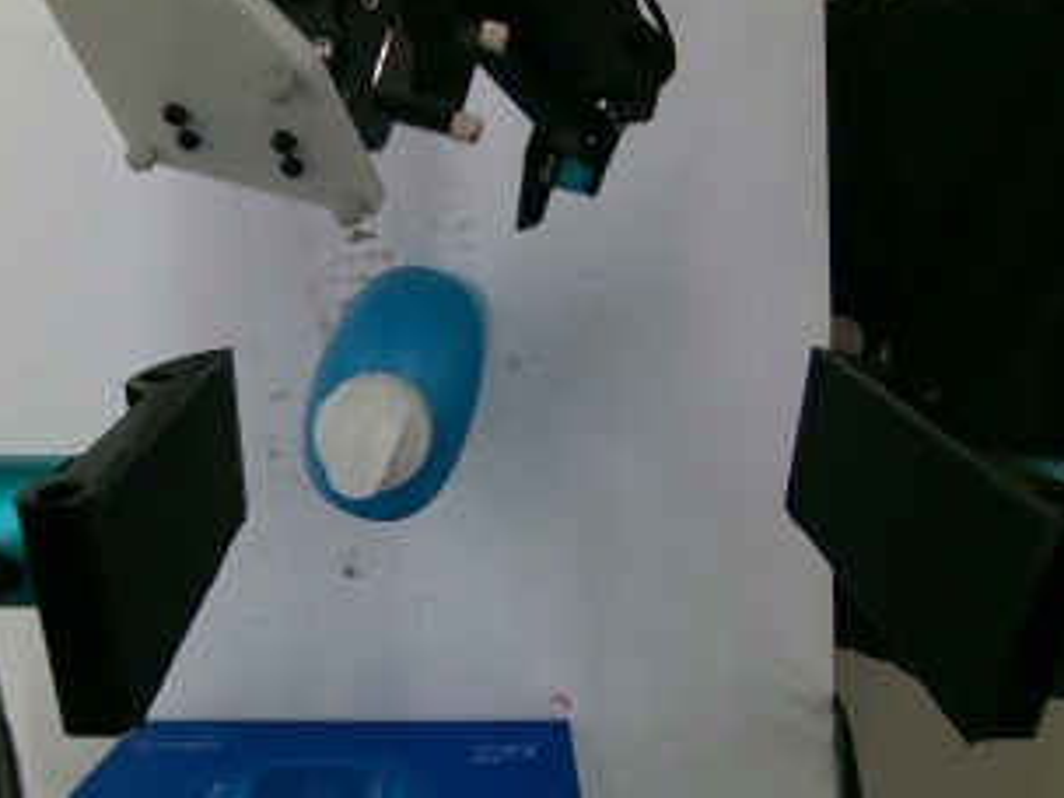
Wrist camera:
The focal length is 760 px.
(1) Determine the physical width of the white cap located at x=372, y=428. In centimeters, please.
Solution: 3.1 cm wide.
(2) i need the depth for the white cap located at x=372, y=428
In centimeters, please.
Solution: About 20.8 cm.
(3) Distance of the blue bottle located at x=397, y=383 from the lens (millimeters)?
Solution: About 215 mm from the camera.
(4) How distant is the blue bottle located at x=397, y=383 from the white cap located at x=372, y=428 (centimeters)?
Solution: It's about 1.6 cm.
